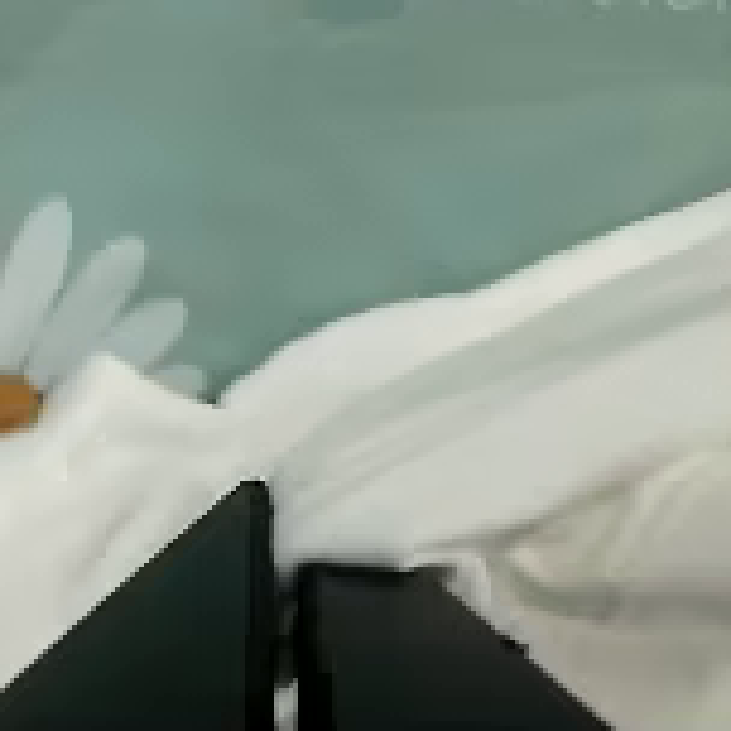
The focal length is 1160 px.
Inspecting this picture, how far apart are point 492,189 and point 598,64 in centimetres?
5.4

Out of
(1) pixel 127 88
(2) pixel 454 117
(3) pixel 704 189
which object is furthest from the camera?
(3) pixel 704 189

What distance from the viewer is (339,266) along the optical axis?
0.32 m

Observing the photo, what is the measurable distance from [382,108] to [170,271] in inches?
2.96

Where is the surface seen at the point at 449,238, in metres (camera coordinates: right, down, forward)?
(0.024, -0.037, 0.335)

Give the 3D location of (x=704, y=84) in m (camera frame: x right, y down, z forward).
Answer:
(0.111, -0.092, 0.383)

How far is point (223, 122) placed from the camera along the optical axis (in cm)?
28.6

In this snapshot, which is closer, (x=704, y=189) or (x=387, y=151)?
(x=387, y=151)

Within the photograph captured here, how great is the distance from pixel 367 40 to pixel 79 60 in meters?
0.08

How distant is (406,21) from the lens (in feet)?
1.02

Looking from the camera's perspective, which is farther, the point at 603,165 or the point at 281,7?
the point at 603,165

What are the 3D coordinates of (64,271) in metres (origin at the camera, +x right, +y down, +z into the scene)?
(-0.071, -0.022, 0.270)

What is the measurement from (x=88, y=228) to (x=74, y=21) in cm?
4.8

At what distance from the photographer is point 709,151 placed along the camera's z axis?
0.39 metres

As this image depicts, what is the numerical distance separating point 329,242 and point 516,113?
73 millimetres

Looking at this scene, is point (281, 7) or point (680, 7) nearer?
point (281, 7)

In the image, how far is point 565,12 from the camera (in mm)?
342

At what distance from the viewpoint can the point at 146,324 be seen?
285mm

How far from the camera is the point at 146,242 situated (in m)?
0.28

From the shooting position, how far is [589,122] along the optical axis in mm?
357

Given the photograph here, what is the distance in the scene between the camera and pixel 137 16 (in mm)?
267

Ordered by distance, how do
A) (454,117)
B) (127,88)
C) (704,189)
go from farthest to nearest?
1. (704,189)
2. (454,117)
3. (127,88)

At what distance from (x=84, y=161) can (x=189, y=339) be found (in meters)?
0.05
